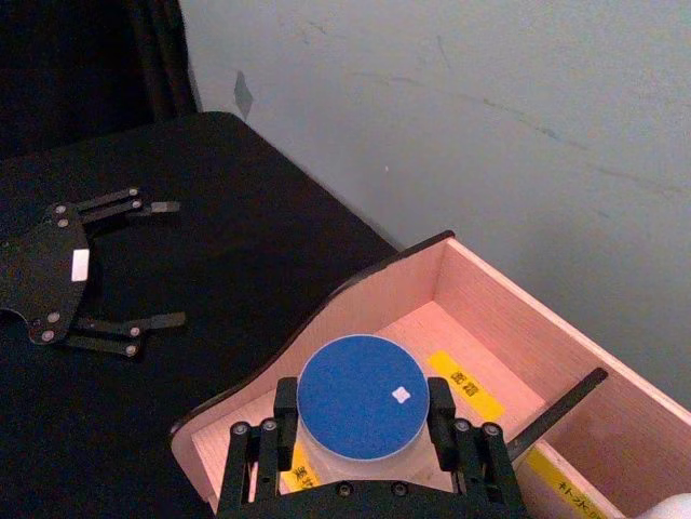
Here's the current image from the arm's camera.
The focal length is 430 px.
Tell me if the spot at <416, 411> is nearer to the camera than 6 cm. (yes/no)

no

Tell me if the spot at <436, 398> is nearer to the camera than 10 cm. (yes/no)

no

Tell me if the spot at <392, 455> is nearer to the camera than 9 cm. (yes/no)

no

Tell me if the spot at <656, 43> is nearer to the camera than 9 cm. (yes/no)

no

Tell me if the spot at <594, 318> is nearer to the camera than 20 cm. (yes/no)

no

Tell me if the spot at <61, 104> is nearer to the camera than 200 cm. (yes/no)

yes

